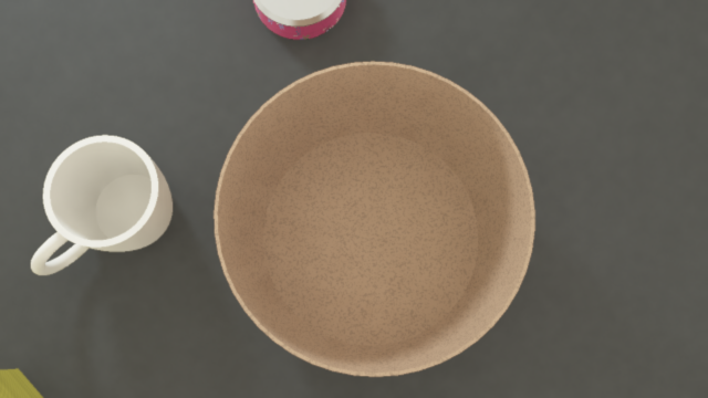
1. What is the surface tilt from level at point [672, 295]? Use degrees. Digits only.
0
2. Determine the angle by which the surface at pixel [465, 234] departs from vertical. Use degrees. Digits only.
90
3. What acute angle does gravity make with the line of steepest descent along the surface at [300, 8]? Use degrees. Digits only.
90
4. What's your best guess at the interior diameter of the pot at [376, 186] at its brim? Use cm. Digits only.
21.8
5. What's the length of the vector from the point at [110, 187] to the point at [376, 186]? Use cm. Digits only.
23.1
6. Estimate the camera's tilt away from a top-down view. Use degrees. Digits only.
12
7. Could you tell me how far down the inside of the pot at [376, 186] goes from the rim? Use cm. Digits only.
10.6
